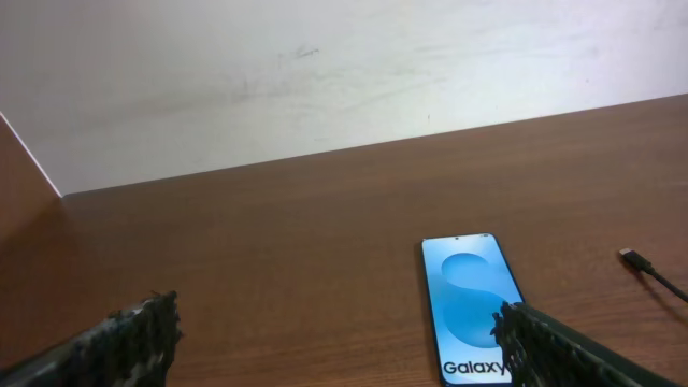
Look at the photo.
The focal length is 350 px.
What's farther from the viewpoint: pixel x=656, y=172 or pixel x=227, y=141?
The more distant is pixel x=227, y=141.
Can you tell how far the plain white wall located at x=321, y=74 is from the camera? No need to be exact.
It's 57 centimetres away.
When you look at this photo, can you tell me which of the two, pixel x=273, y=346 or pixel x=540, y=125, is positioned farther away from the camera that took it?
My answer is pixel x=540, y=125.
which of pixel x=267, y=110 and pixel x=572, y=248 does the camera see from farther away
Pixel x=267, y=110 sits farther back.
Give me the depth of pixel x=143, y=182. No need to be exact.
66 centimetres, roughly.
